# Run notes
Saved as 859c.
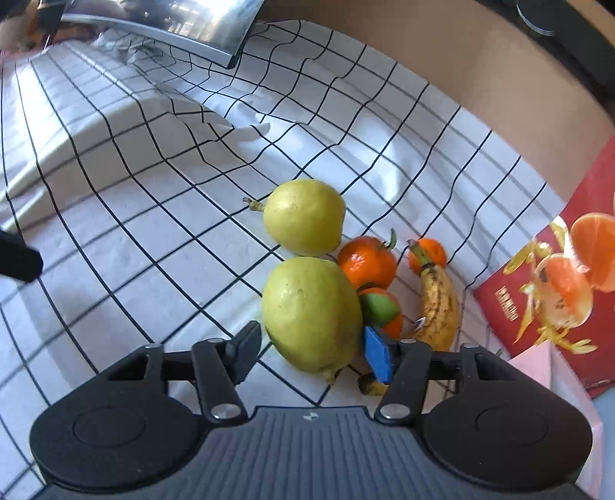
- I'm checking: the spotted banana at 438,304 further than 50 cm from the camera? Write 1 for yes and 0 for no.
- 0
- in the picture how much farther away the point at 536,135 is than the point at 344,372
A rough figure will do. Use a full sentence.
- The depth of the point at 536,135 exceeds that of the point at 344,372 by 5 cm.
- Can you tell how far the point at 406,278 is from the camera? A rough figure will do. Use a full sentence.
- By my estimate, the point at 406,278 is 28 cm from the camera.
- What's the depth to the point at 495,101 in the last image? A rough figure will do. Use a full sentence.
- The point at 495,101 in the last image has a depth from the camera of 24 cm.
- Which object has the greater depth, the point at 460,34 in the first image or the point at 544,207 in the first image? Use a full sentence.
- From the camera's viewpoint, the farther of the point at 460,34 in the first image and the point at 544,207 in the first image is the point at 544,207 in the first image.
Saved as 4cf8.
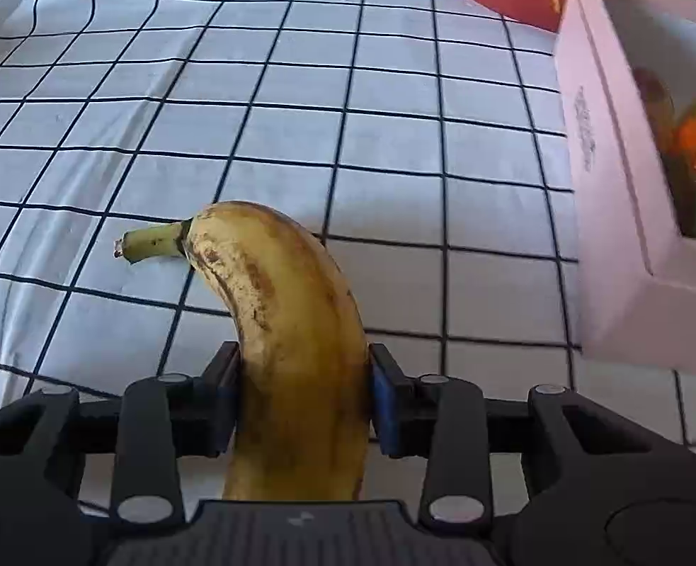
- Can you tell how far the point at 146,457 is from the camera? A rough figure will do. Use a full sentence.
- From the lens, the point at 146,457 is about 7 cm away.
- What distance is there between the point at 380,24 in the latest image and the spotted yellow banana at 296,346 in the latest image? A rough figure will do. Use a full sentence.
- A string stretched from the point at 380,24 in the latest image to the spotted yellow banana at 296,346 in the latest image would measure 25 cm.
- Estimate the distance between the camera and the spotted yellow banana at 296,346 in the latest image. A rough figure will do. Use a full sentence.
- Looking through the camera, the spotted yellow banana at 296,346 in the latest image is about 12 cm away.
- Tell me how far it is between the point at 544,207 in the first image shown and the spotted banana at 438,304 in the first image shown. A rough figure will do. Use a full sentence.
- The spotted banana at 438,304 in the first image shown lies at a distance from the point at 544,207 in the first image shown of about 21 cm.
